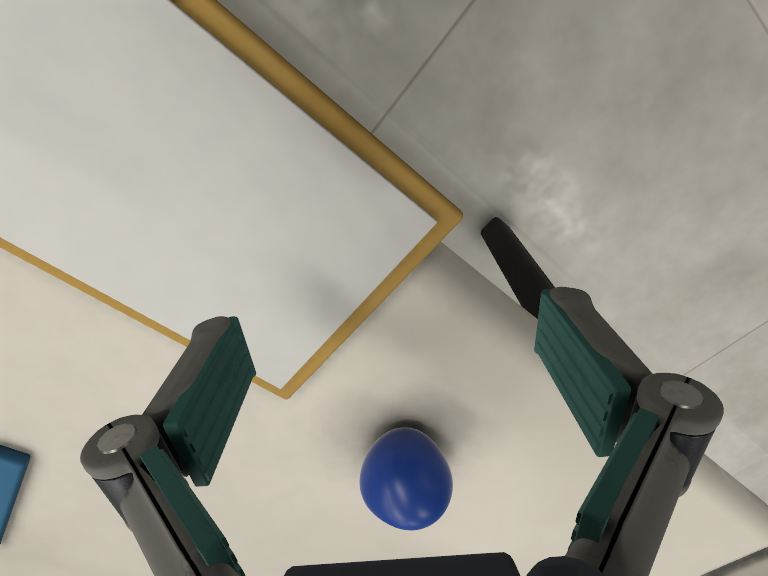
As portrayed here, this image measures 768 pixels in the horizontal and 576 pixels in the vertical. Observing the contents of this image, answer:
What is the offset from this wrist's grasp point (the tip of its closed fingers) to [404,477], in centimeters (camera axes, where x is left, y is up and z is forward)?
(-1.0, -9.7, 10.4)

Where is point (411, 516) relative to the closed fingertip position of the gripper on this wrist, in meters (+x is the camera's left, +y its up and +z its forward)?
(-0.014, -0.120, 0.102)

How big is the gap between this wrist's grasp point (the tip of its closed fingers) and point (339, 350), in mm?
117

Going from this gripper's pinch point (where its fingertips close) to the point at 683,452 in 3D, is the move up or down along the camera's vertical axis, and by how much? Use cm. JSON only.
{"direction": "down", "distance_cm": 2.0}

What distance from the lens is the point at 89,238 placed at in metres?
0.20

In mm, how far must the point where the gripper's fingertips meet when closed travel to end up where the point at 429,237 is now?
80

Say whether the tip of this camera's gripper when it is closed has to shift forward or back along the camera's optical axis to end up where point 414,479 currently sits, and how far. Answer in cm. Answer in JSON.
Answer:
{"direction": "forward", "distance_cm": 10.4}

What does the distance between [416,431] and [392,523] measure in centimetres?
5.5

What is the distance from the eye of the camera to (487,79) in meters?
0.84

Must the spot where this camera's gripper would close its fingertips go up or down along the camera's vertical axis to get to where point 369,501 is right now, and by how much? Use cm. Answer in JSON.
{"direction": "down", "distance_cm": 11.8}

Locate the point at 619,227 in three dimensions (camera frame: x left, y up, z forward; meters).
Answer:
(-0.589, 0.151, 1.014)

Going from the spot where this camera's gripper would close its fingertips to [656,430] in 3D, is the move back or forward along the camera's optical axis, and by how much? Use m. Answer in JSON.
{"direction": "back", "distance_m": 0.055}

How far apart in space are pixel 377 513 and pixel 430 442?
53 mm

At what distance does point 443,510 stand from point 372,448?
57mm

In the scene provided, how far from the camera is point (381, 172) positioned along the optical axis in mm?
185

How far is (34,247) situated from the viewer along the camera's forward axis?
198 millimetres

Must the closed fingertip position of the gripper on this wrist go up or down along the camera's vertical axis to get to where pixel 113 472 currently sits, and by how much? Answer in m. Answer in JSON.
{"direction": "down", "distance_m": 0.024}

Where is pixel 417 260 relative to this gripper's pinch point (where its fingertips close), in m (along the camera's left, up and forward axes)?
(-0.015, 0.029, 0.072)

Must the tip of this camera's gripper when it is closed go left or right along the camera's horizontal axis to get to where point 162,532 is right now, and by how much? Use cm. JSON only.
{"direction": "left", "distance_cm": 4.4}

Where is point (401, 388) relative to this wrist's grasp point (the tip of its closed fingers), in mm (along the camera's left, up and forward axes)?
(-9, -51, 128)
